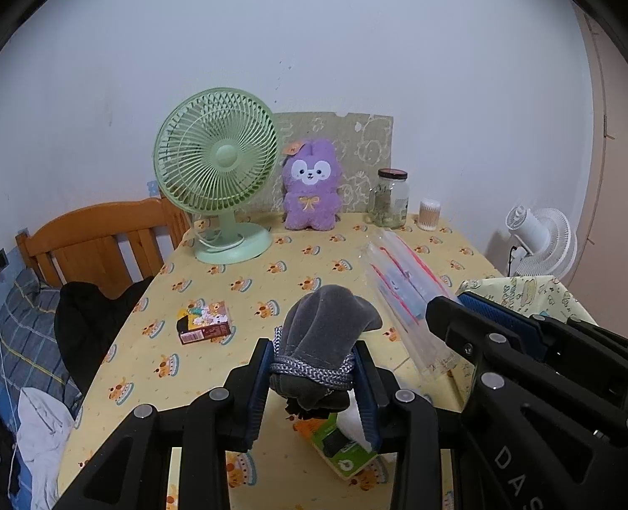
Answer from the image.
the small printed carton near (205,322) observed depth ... 0.31 m.
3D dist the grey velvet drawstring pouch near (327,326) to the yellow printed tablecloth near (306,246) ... 0.45 m.
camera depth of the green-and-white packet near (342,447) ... 0.17 m.
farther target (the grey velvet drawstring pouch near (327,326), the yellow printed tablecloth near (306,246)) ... The yellow printed tablecloth.
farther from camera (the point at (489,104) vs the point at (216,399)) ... The point at (489,104).
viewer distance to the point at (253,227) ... 0.60 m.
